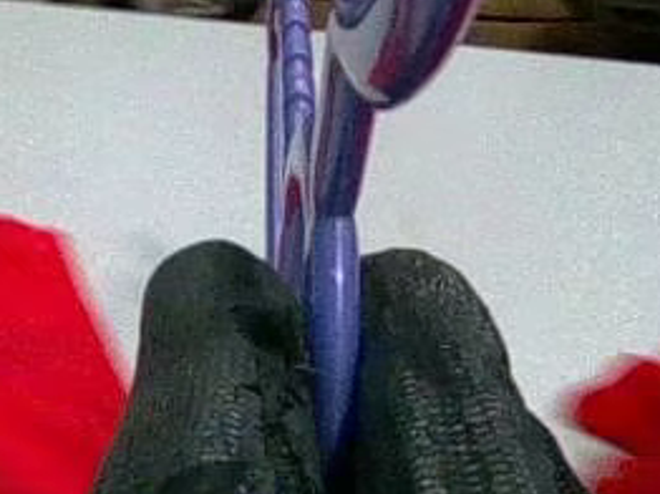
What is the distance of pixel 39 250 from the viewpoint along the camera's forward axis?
37.4cm

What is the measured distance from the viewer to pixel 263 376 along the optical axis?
0.07 m

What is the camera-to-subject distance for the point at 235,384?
0.07 m

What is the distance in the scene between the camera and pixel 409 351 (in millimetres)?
76

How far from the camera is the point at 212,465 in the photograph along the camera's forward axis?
0.06 meters

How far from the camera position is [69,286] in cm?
36.4

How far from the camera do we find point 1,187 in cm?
44.0

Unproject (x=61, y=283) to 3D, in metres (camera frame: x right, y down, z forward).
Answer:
(-0.097, 0.013, 0.364)

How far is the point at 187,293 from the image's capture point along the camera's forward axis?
82mm

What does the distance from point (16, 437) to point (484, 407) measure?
23.6 cm

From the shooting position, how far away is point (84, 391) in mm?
317

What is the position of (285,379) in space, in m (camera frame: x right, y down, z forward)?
(-0.003, 0.009, 0.072)

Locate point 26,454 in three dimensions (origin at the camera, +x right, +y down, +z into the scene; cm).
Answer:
(-8.3, 5.7, 27.7)
